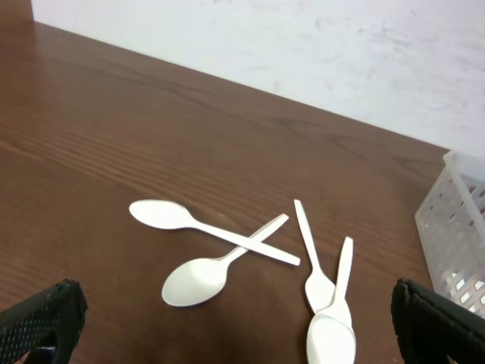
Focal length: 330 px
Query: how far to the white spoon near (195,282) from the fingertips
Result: Approximately 17.1 cm
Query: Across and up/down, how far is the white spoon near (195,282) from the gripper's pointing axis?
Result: 3.0 cm to the left, then 11.2 cm down
